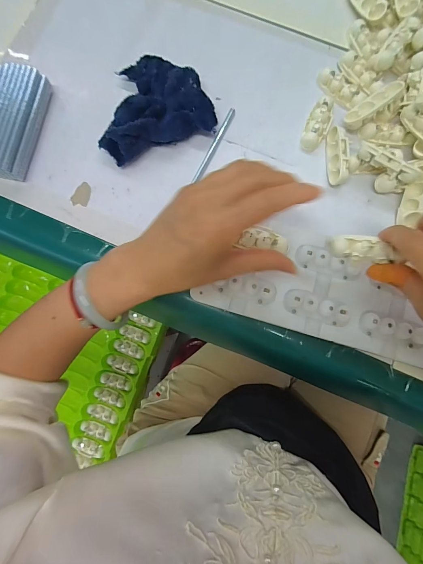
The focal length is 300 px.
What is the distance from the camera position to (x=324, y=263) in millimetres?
290

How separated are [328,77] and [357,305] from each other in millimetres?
252

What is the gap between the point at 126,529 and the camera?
0.671ft

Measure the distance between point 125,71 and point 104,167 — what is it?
0.368 ft

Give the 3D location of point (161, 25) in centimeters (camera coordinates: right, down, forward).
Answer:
(-6.0, -30.4, 35.3)

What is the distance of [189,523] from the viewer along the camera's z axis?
222 mm

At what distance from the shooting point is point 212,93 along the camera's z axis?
0.340 m

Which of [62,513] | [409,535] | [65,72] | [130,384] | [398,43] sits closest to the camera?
[62,513]

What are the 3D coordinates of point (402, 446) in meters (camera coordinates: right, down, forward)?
(0.687, 0.590, 1.068)

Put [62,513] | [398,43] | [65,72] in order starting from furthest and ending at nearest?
1. [65,72]
2. [398,43]
3. [62,513]

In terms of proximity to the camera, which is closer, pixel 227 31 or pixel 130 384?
pixel 227 31

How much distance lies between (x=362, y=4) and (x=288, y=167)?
0.210m

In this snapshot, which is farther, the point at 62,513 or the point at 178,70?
the point at 178,70

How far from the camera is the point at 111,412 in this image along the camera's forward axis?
1.800 feet

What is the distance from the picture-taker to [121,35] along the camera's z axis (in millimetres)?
351

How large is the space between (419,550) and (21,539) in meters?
1.312

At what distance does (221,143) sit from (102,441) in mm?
535

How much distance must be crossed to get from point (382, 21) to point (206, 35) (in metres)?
0.203

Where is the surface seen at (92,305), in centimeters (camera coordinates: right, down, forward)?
(-9.3, 1.8, 23.2)

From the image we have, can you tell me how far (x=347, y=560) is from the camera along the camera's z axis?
0.208 metres

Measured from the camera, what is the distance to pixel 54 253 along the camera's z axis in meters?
0.322

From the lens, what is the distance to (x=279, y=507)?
0.240 metres

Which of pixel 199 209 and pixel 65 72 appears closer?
pixel 199 209
